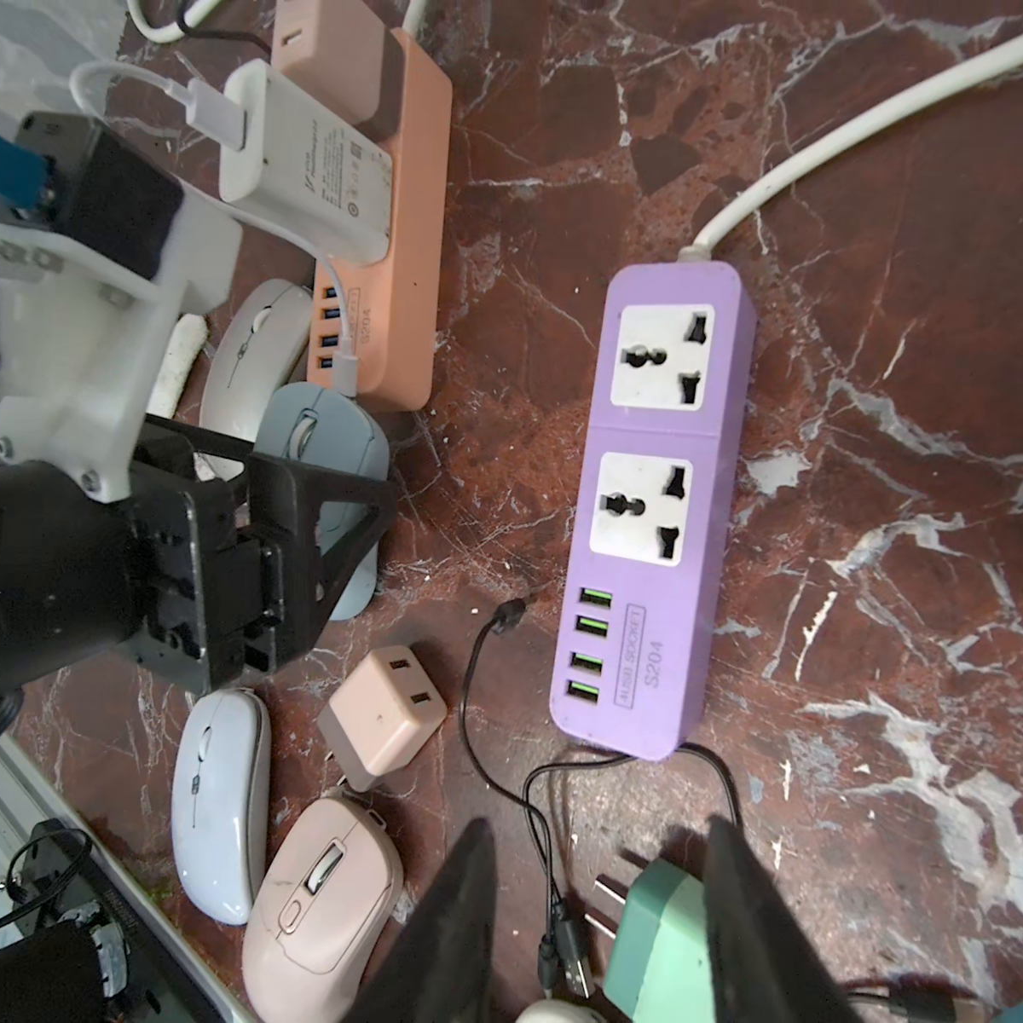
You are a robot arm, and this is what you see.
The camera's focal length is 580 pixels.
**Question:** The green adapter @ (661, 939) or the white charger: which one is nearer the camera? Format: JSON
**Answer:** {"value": "green adapter"}

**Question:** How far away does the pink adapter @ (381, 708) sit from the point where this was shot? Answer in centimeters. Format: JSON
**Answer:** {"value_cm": 24.7}

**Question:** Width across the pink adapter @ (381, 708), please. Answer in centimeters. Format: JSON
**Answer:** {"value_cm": 5.1}

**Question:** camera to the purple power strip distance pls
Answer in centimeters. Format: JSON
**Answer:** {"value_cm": 19.8}

